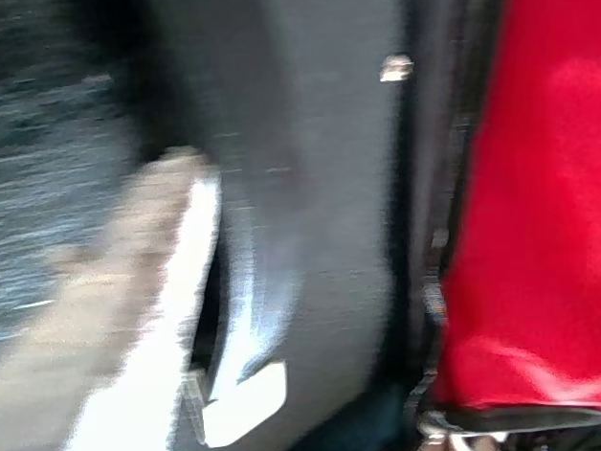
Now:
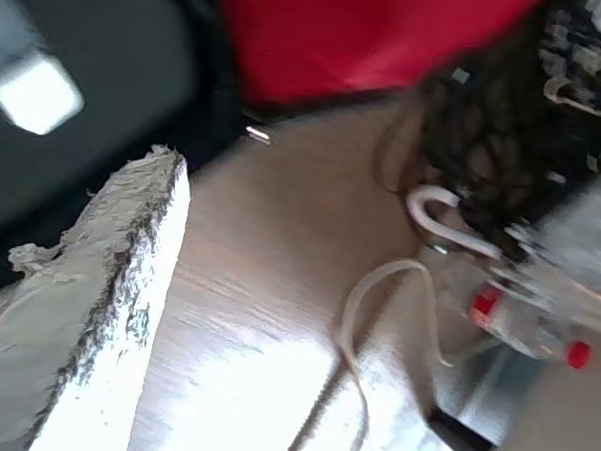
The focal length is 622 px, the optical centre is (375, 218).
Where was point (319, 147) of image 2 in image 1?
hidden
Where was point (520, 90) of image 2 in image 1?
hidden
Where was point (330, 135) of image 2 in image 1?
hidden
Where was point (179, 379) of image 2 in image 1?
out of view
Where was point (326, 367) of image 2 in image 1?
out of view
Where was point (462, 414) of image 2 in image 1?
out of view
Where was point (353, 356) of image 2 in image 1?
out of view
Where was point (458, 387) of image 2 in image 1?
out of view
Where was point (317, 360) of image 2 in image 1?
out of view
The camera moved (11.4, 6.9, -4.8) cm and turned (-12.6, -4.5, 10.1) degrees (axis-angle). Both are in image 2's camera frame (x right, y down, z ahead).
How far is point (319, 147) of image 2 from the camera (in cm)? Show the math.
Match in image 1: hidden, so can't triangulate
Depth by eye ~ 58.0 cm
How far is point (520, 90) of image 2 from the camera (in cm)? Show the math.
Match in image 1: hidden, so can't triangulate
Depth by eye ~ 75.8 cm
